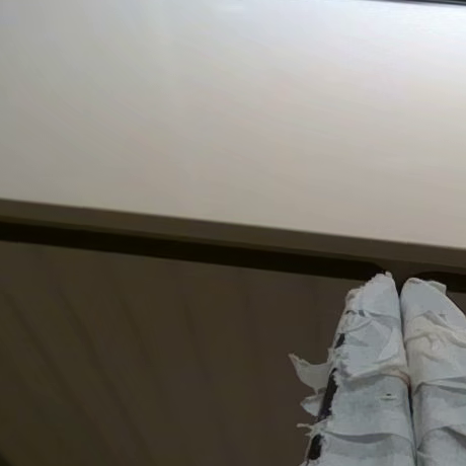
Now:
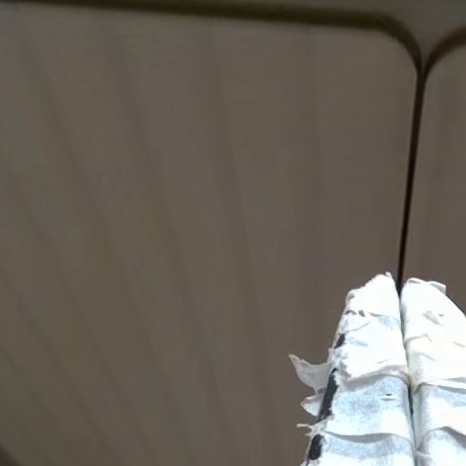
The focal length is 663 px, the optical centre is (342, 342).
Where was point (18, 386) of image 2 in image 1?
[71, 462]
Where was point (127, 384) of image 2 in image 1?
[163, 464]
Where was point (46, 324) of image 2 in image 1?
[102, 424]
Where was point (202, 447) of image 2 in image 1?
out of view
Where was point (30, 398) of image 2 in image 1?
out of view
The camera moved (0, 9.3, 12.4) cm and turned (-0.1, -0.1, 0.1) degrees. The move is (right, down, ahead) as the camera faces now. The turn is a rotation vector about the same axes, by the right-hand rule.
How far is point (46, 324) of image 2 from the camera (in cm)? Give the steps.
Same point in image 1: (102, 424)
Lens distortion: small
Corrected for the turn = (102, 424) rotated by (0.1, 0.1, -0.1) degrees = (104, 423)
Parallax in y = 423 − 324 = 99 px
Pixels from centre = 423 − 342 = 81 px
Depth = (focal length × move down − pixels from centre × move ahead) / parallax = (663 × 9.3 − 81 × 12.4) / 99 = (6165.9 − 1004.4) / 99 = 5161.5 / 99 = 52.1 cm
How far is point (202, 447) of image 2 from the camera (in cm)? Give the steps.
Same point in image 1: out of view, so can't triangulate
Estimated depth ≈ 65.9 cm
